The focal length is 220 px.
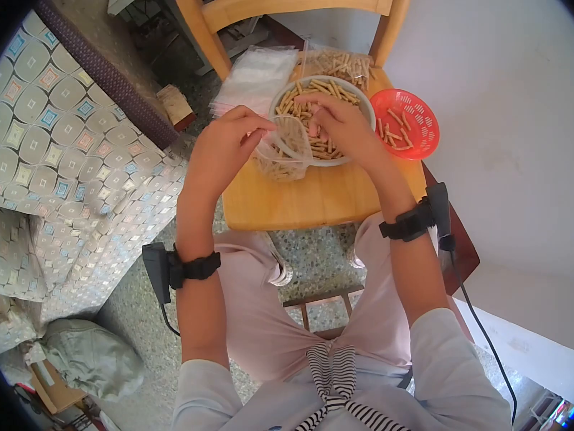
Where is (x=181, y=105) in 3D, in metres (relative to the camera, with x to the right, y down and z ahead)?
(-0.259, -0.263, 0.443)

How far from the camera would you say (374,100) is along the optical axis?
38.1 centimetres

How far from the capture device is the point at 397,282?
281mm

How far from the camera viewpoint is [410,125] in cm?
40.3

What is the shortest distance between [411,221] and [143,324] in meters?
1.305

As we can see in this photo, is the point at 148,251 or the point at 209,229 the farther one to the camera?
the point at 209,229

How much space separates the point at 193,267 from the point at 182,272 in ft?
0.052

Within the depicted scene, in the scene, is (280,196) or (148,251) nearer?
(148,251)

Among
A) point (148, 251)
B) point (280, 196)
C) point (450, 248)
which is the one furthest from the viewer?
point (280, 196)

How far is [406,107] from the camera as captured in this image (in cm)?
40.0

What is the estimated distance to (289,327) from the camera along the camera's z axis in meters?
0.383

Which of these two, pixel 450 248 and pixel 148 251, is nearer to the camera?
pixel 148 251

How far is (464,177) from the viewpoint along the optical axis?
62.1 centimetres

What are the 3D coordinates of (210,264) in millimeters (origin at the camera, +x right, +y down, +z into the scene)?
(-96, 62, 261)

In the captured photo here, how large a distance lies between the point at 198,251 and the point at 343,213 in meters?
0.274

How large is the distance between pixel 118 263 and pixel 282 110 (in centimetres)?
92.1

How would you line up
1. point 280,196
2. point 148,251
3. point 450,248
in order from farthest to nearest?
point 280,196, point 450,248, point 148,251

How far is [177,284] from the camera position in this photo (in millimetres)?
231

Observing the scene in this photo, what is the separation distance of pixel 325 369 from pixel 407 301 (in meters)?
0.184

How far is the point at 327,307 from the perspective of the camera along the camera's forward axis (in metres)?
0.822

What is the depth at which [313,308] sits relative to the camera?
2.700 feet

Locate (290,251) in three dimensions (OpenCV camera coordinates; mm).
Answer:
(14, 140, 850)

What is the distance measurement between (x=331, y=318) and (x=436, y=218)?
2.329 ft
